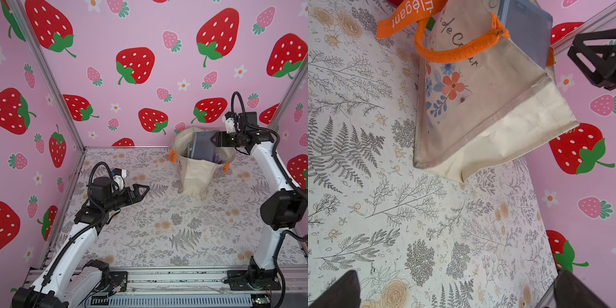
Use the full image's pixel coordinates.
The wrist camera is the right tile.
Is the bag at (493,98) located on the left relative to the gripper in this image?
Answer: no
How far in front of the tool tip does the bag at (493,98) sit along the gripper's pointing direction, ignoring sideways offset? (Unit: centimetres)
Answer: about 24.0 cm
